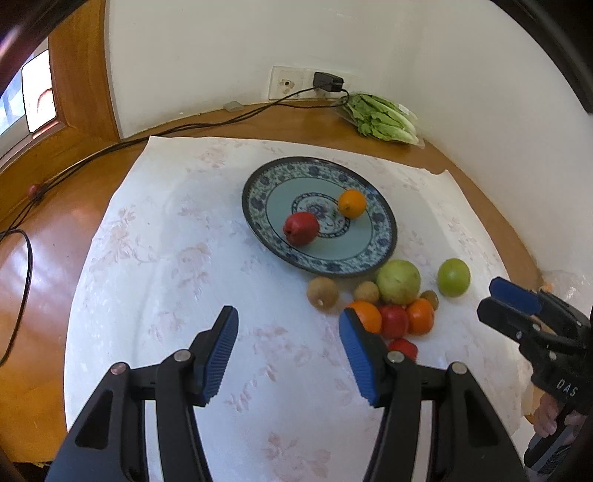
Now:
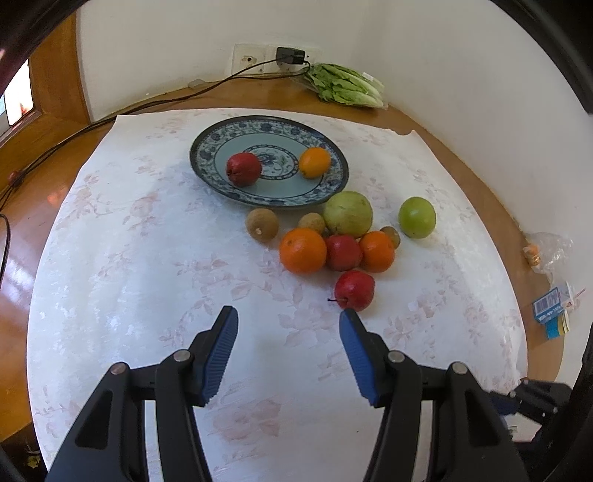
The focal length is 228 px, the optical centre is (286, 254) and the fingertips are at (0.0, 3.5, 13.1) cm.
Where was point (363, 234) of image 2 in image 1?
[410, 303]
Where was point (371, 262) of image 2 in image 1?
[416, 328]
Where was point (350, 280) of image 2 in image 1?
[398, 346]
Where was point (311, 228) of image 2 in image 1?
[369, 300]
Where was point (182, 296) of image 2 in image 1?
[245, 362]
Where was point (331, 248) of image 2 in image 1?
[385, 320]
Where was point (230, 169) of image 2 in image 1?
[290, 230]
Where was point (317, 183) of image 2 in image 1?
[367, 242]
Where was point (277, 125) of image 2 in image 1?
[324, 169]
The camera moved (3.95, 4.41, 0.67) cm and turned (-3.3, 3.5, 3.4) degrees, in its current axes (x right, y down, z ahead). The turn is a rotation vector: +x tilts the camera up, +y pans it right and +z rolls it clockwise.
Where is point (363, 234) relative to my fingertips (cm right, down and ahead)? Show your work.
Same point in image 1: (410, 303)
Lens distortion: too large to triangulate
Depth by eye ~ 18.6 cm
Right of the camera ~ 6.5 cm
Down from the camera ~ -1.7 cm
Offset = (right, down, depth) - fingertips = (6.5, -1.7, 18.6) - (0.0, 3.5, 13.1) = (6.5, -5.2, 5.5) cm
Between the fingers? no
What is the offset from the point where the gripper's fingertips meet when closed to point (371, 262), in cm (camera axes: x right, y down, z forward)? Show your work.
Same point in image 1: (416, 328)
Lens distortion: too large to triangulate
Depth by eye ~ 17.7 cm
Right of the camera ~ 7.0 cm
Down from the camera ~ 0.6 cm
Offset = (right, down, depth) - fingertips = (7.0, 0.6, 17.7) - (0.0, 3.5, 13.1) = (7.0, -2.9, 4.6) cm
Between the fingers? no
